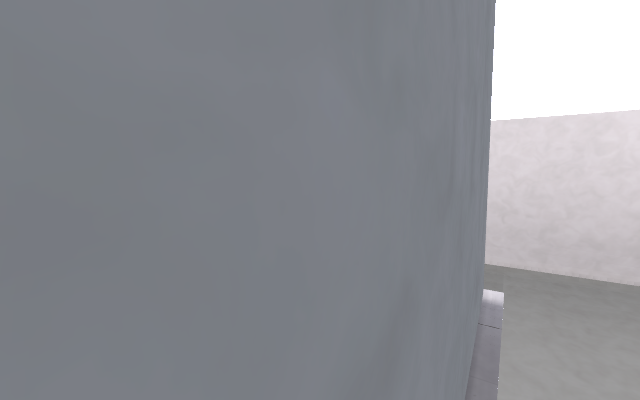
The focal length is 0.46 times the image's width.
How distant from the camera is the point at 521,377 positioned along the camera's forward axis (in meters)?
5.42

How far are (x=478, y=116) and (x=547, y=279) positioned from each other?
8.84 metres

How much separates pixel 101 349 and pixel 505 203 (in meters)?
10.08

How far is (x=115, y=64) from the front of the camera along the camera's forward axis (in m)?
0.16

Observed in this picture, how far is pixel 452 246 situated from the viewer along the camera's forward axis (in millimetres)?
1145

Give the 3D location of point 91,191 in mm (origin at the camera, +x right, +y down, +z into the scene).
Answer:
(-113, -4, 150)

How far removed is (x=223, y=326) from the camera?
0.23 meters

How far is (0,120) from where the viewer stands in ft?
0.40

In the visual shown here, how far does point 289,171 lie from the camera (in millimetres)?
283

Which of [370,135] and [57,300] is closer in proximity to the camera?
[57,300]

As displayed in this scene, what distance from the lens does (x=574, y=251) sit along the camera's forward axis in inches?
319.22

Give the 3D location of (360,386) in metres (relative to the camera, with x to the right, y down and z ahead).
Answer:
(0.061, 0.280, 0.456)

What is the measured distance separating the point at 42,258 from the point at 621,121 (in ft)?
32.79

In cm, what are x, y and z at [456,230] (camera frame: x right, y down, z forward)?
(54.4, 12.2, 121.1)

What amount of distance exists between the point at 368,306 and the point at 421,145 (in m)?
0.39

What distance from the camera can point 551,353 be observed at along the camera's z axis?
5.87 m

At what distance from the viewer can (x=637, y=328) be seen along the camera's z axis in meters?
6.26

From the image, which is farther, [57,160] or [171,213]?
[171,213]

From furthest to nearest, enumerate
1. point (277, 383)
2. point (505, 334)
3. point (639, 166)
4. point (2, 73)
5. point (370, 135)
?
point (639, 166) > point (505, 334) > point (370, 135) > point (277, 383) > point (2, 73)

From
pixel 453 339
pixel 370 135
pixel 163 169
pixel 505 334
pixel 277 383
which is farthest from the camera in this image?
pixel 505 334

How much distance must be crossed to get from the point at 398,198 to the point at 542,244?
32.869 feet

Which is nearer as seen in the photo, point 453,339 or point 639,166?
point 453,339

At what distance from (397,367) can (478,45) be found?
5.108 ft
